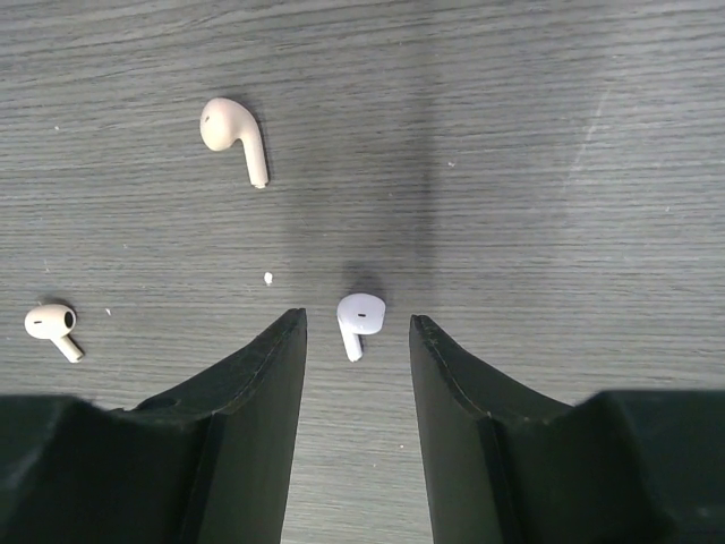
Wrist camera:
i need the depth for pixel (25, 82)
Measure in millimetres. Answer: approx. 158 mm
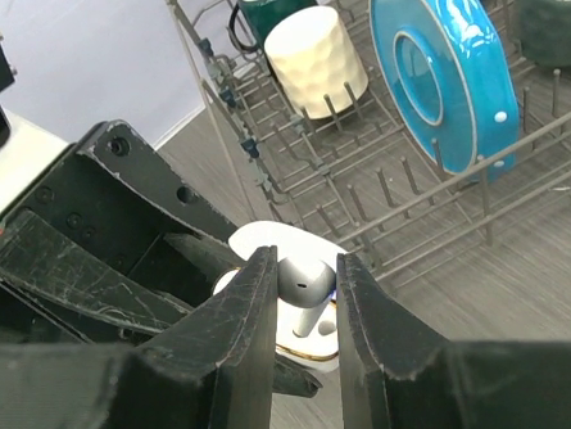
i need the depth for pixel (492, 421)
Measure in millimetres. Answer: approx. 36 mm
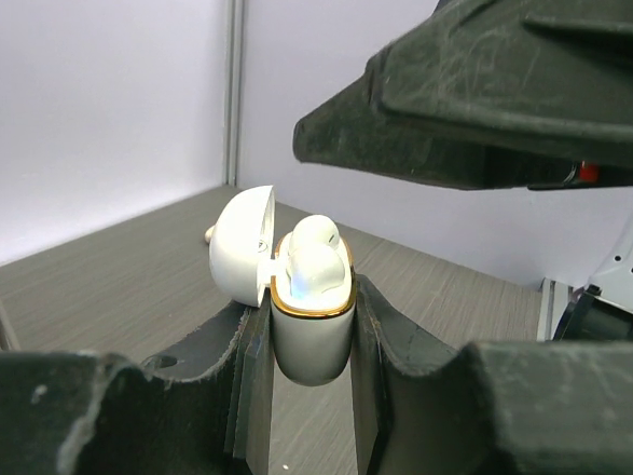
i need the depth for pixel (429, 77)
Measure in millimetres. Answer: approx. 76 mm
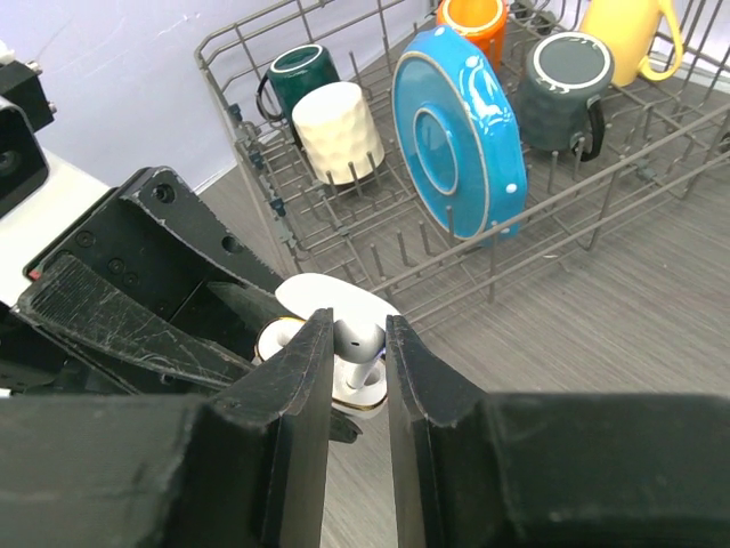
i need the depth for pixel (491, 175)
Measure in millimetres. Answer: approx. 321 mm
